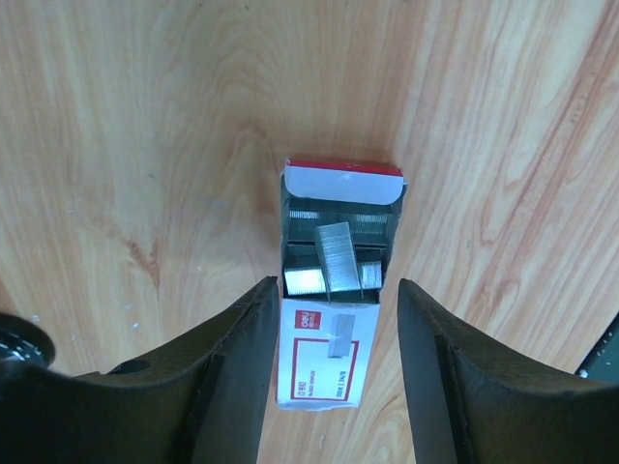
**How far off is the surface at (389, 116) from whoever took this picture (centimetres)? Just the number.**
13.2

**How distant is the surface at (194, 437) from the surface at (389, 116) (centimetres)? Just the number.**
10.5

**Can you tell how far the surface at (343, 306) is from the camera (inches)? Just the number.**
6.4

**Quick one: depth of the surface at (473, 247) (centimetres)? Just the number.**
15.8

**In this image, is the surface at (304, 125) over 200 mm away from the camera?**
no

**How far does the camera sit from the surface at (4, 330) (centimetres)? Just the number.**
17.8

